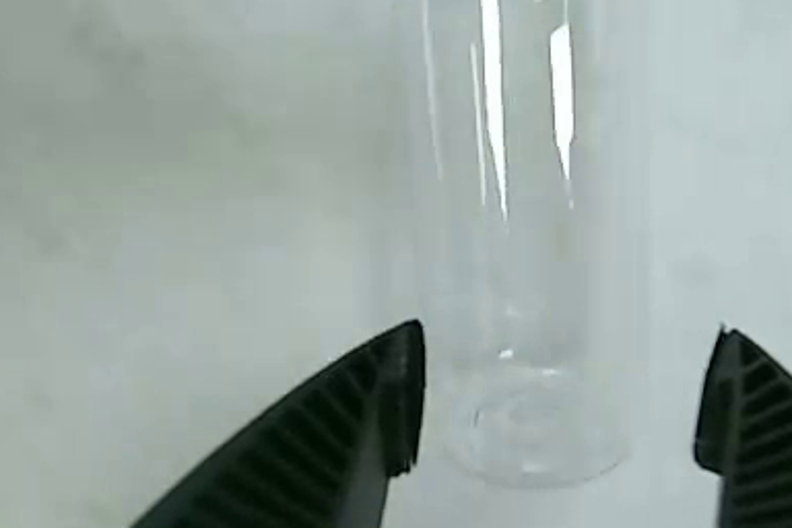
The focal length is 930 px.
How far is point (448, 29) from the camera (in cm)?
17.6
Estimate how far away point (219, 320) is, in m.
0.190
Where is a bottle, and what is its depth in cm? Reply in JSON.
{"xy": [518, 46], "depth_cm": 17.8}
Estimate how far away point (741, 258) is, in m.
0.194
